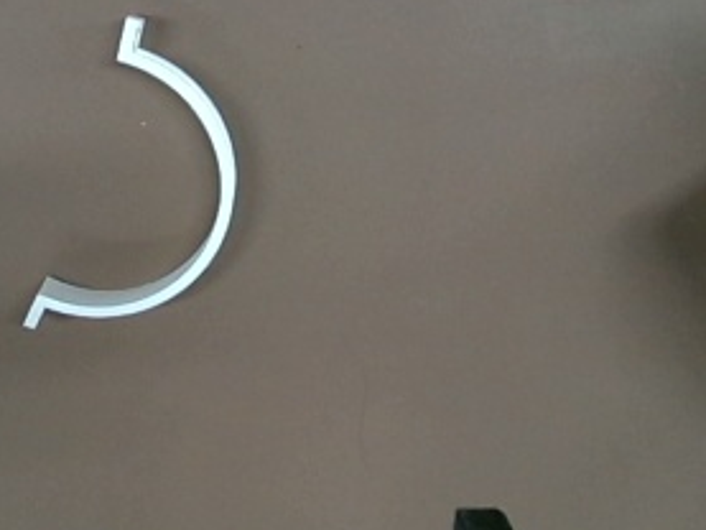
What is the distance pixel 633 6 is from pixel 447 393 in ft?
0.826

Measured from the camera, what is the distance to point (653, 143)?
58.8 centimetres

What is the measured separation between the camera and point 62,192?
1.864ft

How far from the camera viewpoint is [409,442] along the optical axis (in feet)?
2.077

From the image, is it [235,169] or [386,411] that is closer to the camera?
[235,169]

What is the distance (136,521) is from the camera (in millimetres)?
637

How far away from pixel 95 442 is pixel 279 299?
0.149 m

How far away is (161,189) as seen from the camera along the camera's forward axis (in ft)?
1.877

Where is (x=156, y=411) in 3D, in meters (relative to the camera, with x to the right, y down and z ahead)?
(-0.123, 0.091, 0.615)

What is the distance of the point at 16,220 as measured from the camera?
571mm

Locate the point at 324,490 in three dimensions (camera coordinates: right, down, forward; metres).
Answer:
(-0.020, 0.140, 0.639)

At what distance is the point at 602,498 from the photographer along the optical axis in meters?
0.654

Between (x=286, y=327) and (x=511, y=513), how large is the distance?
18.7 cm

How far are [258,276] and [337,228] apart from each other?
0.056 meters

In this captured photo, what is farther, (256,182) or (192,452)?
(192,452)

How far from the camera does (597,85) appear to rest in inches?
22.61

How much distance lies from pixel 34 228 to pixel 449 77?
259mm

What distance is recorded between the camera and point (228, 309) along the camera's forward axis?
598mm

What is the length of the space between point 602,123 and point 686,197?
68 millimetres

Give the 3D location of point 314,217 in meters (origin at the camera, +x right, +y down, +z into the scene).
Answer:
(-0.024, -0.028, 0.585)
